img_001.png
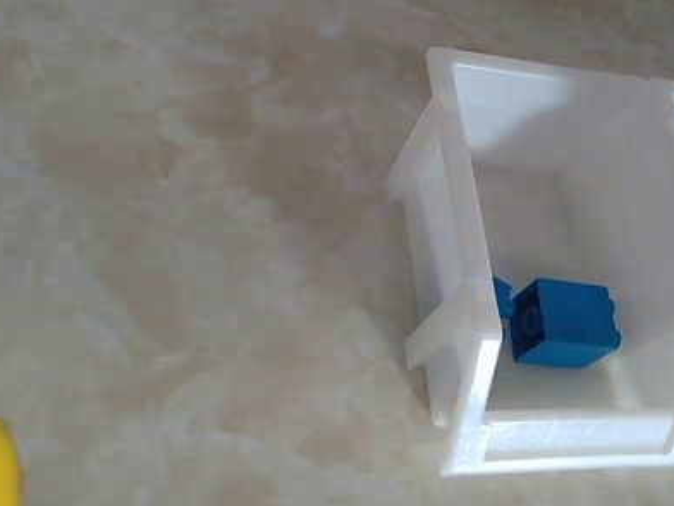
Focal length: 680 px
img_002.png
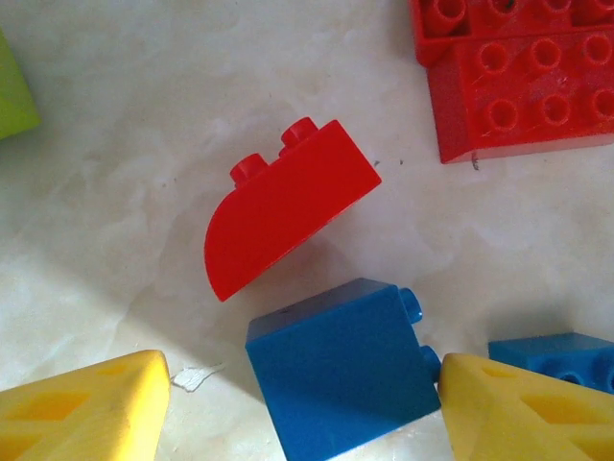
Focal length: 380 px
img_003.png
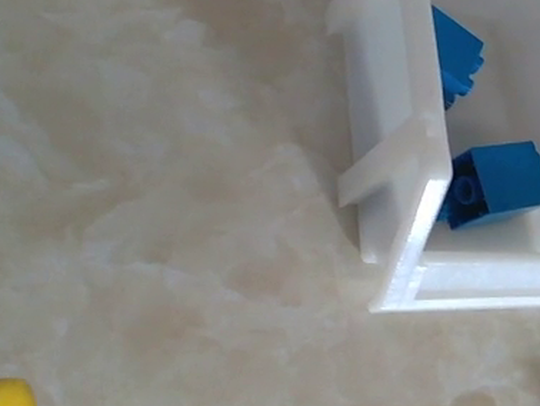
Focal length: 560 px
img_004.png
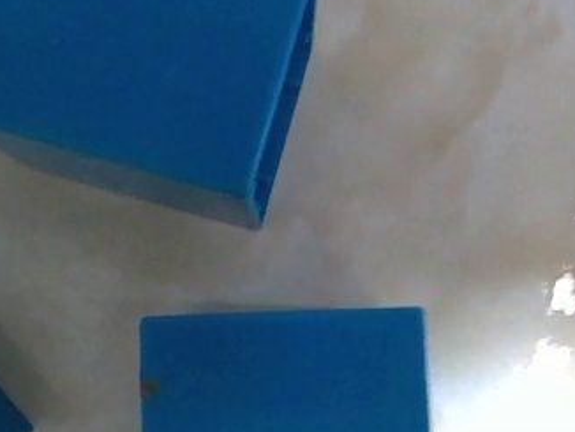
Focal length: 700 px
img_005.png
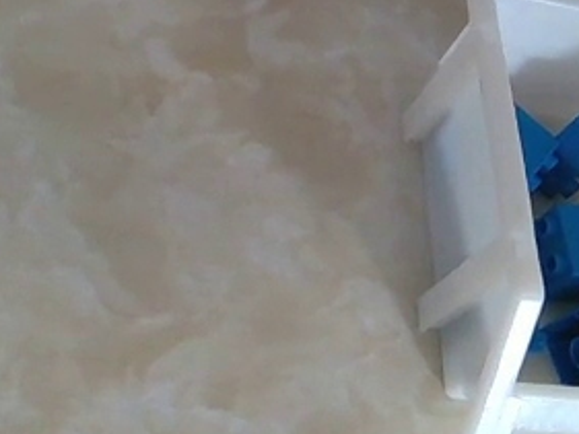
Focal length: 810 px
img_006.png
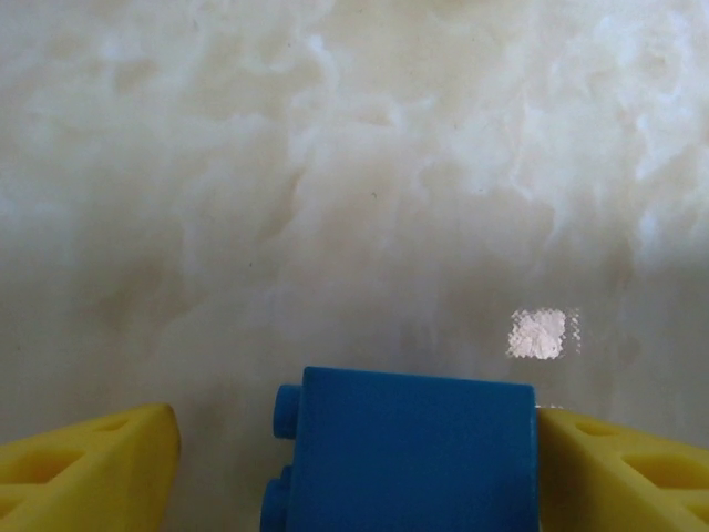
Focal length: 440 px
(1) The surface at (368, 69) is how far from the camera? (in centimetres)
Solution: 12.8 centimeters
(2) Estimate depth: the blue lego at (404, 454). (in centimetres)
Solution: 6.9 centimeters
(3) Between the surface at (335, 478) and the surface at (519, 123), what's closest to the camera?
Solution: the surface at (335, 478)
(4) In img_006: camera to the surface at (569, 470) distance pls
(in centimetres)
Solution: 7.7 centimeters
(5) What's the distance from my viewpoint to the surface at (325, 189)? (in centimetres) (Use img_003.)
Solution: 26.0 centimeters
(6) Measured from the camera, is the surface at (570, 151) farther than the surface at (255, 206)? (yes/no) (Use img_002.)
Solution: yes
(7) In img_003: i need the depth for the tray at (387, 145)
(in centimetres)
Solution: 21.5 centimeters
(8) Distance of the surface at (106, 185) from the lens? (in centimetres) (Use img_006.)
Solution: 11.8 centimeters
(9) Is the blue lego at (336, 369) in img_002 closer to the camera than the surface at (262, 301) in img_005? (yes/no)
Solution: yes
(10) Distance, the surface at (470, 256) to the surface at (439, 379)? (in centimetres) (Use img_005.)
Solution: 5.2 centimeters
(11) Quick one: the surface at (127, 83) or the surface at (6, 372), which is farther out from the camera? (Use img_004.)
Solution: the surface at (6, 372)
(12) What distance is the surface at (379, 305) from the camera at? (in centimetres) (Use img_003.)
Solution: 21.8 centimeters
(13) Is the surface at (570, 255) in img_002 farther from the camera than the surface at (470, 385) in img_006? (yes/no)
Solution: yes
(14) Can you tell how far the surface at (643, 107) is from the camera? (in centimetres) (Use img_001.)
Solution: 33.0 centimeters
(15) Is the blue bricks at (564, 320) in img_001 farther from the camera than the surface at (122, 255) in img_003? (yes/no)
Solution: yes
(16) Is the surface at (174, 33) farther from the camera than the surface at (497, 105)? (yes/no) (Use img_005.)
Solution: yes
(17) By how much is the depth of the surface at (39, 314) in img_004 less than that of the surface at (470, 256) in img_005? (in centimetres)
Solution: 21.8 centimeters
